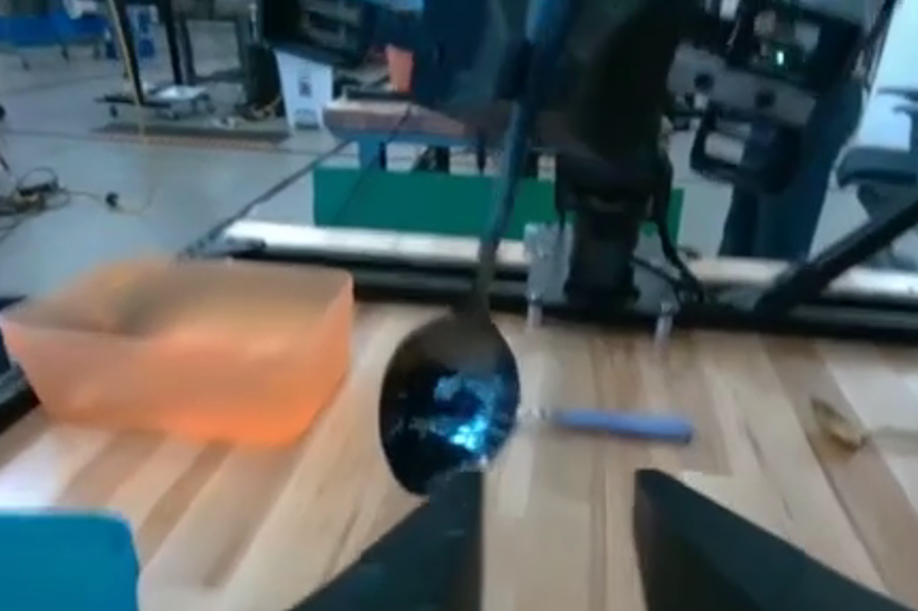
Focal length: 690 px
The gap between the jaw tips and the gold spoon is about 41.0 centimetres.
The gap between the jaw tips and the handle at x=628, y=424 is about 34.0 centimetres.
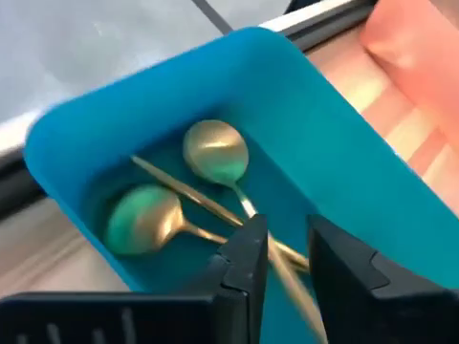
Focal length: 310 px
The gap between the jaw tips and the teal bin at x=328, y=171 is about 8.9 centimetres.
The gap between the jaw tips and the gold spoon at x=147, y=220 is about 7.3 centimetres.
